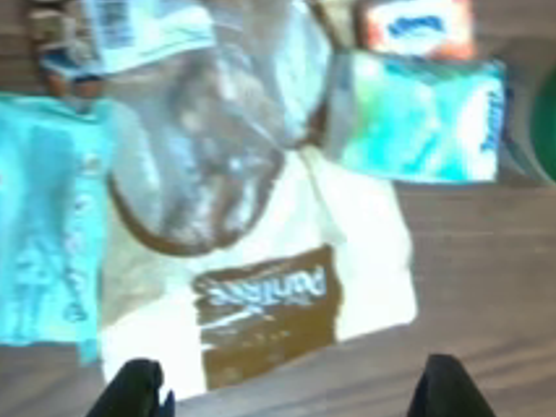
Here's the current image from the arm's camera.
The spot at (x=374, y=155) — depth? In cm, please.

36 cm

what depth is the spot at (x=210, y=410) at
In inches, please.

17 in

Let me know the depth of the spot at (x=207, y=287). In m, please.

0.38 m

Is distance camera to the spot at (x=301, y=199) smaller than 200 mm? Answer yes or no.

No

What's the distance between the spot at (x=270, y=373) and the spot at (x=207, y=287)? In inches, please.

3 in

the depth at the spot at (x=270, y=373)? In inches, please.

17 in

